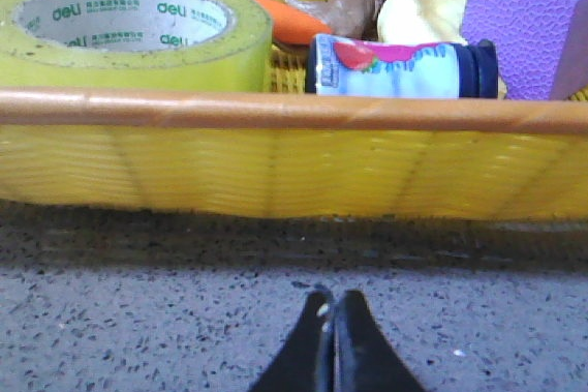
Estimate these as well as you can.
Are the gripper fingertips closer than 50 centimetres to the tape @ [101, 29]? Reply YES or NO.
Answer:
YES
left shift needed to align gripper with the purple block? Reply YES or NO.
Answer:
NO
Report the horizontal and vertical correction that brings the gripper in line with the yellow basket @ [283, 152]. Roughly is fine. Write numbers in words.
Answer:
Left: two centimetres, up: three centimetres
how much to move the arm left or right and up or down so it lines up with the carrot @ [295, 28]
Roughly is fine. Write numbers in words.
Answer:
Left: two centimetres, up: six centimetres
The purple block: how far above or below the gripper axis, as the wrist camera sees it? Roughly is fine. Write numbers in words.
Answer:
Up: six centimetres
